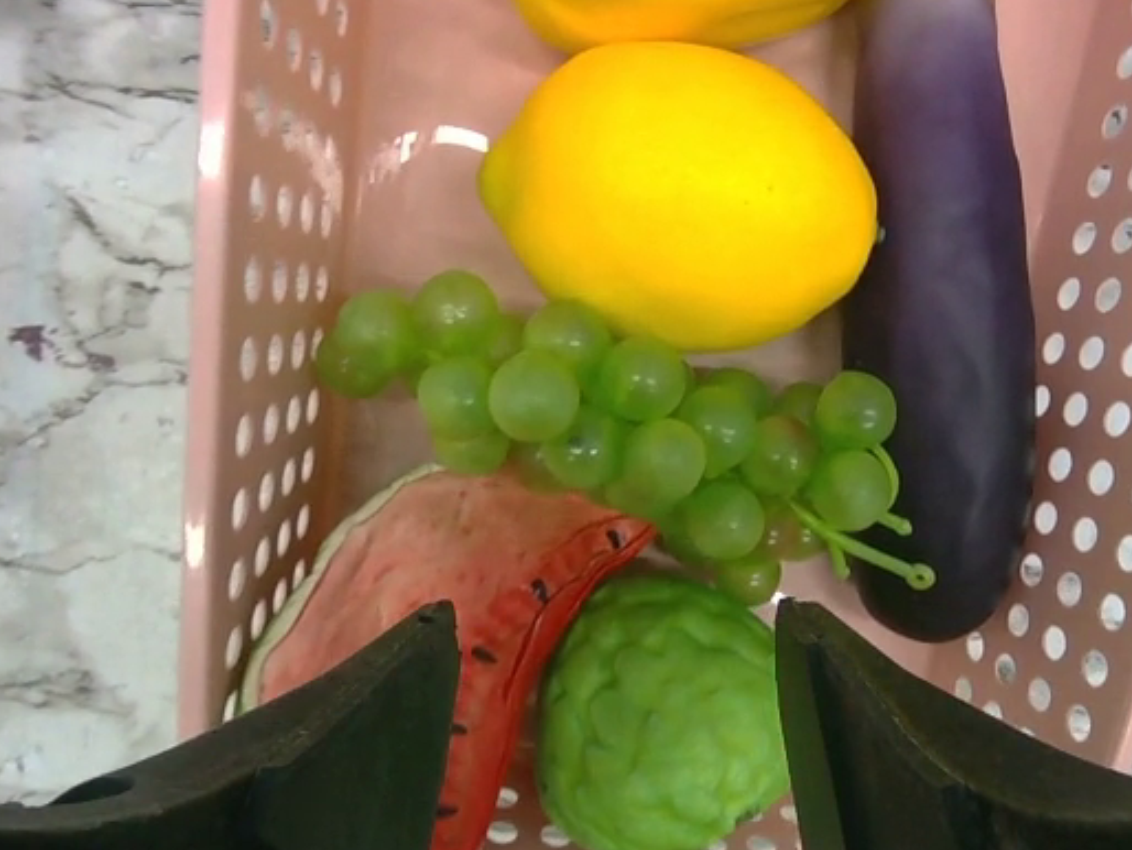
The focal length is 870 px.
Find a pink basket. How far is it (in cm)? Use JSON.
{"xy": [355, 91], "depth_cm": 20.9}
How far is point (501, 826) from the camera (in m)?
0.234
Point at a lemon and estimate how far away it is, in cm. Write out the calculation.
Pixel: (670, 183)
Opposite edges: (522, 112), (855, 279)
Size in the image = √((855 − 522)² + (279 − 112)²) = 373 px
Actual size ≈ 8.2 cm
Depth = focal length × actual size ÷ size in the image = 870 × 8.2 ÷ 373 = 19.1 cm
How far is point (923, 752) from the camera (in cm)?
8.1
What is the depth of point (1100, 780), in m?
0.072
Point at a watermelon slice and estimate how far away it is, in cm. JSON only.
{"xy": [518, 558], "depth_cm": 21.4}
